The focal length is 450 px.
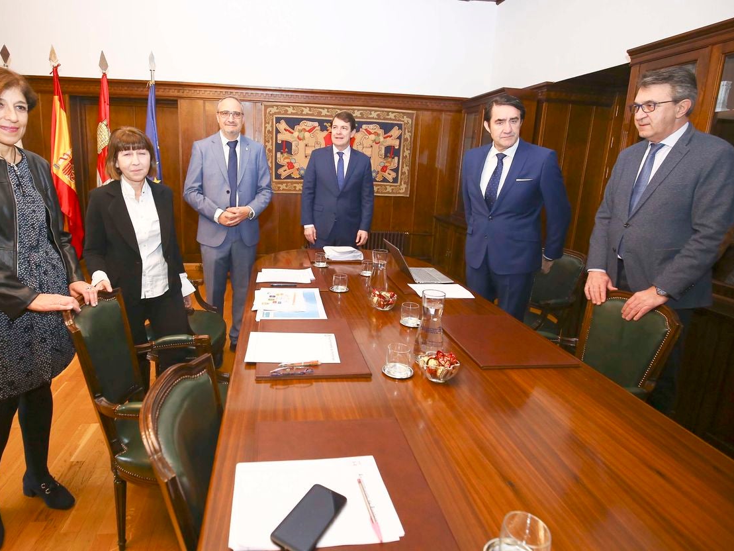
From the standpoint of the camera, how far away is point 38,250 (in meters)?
1.62

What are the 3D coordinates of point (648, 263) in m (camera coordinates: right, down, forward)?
(1.23, -0.05, 2.06)

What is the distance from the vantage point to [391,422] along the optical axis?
1.08 m

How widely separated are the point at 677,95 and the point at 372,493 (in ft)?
6.64

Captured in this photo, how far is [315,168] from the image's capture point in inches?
139

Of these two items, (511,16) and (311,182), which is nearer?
(311,182)

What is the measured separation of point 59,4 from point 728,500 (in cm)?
622

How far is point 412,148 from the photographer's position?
217 inches

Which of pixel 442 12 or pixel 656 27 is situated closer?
pixel 656 27

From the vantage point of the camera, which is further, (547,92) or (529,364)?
(547,92)

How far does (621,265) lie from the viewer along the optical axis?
2215 millimetres

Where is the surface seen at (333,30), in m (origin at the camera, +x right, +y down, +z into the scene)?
(-0.38, -2.75, 5.08)

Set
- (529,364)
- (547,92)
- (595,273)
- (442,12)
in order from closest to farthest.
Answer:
1. (529,364)
2. (595,273)
3. (547,92)
4. (442,12)

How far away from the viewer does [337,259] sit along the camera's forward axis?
278cm

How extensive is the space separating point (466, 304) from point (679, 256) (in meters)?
0.87

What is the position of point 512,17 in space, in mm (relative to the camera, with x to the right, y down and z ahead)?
(1575, -2806, 5038)

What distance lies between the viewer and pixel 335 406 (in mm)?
1147

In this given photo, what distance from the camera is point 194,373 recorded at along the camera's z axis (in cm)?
114

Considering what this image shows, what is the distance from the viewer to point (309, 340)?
5.00 ft

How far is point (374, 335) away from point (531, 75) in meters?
4.16

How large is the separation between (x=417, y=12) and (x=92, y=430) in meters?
5.19

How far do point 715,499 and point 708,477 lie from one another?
71 millimetres

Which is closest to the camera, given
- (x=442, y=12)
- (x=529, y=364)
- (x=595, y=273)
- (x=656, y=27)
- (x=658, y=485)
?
(x=658, y=485)
